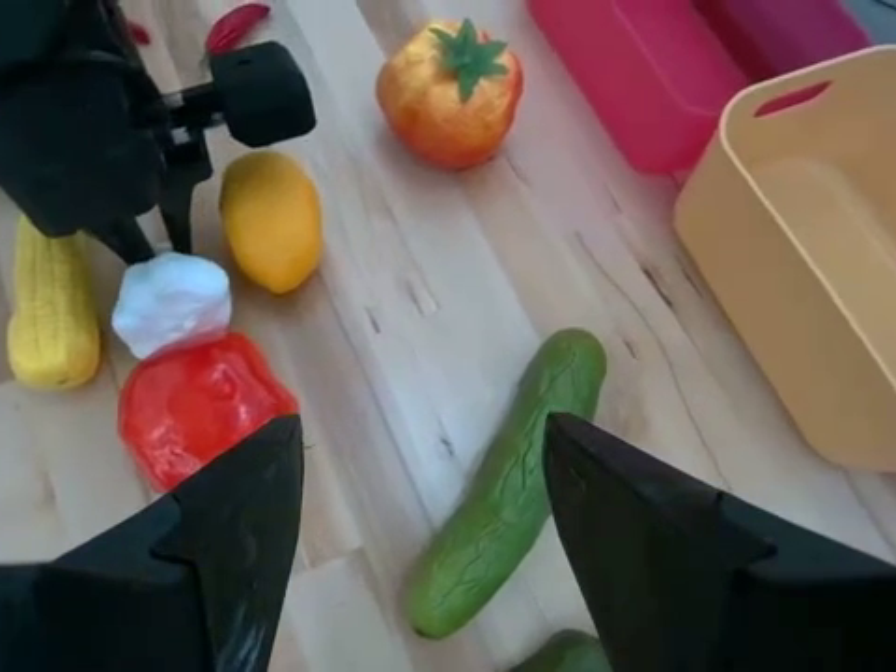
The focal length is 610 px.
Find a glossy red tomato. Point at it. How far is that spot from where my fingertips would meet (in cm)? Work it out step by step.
Where the fingertips would meet: at (428, 443), depth ~ 10.9 cm
Glossy red tomato: at (204, 394), depth ~ 25.2 cm
Forward = object depth - fingertip depth = 25.2 - 10.9 = 14.3 cm
Right of the fingertips ~ -7.9 cm
Down from the fingertips ~ 0.4 cm
Straight-line distance = sqrt(forward**2 + right**2 + down**2) = sqrt(14.3**2 + (-7.9)**2 + 0.4**2) = 16.3 cm
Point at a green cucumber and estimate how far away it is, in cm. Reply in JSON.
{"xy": [491, 531], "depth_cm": 25.8}
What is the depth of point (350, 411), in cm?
31.4
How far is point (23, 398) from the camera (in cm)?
30.8
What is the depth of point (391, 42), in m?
0.403
